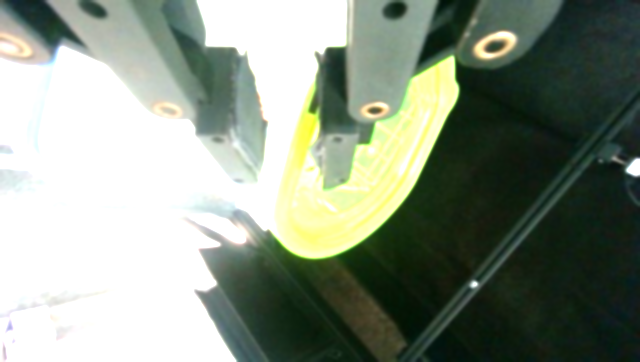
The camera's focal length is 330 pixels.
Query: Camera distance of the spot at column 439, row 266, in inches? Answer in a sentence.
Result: Relative to the camera, the spot at column 439, row 266 sits at a depth of 45.7 inches.
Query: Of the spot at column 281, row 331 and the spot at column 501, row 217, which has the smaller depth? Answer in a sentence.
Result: Checking the spot at column 281, row 331 against the spot at column 501, row 217, the one with less depth is the spot at column 501, row 217.
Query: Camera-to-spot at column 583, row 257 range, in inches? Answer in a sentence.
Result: The z-distance from the camera to the spot at column 583, row 257 is 36.4 inches.
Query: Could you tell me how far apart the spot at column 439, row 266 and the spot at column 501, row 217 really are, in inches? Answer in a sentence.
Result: The Euclidean distance from the spot at column 439, row 266 to the spot at column 501, row 217 measures 10.5 inches.
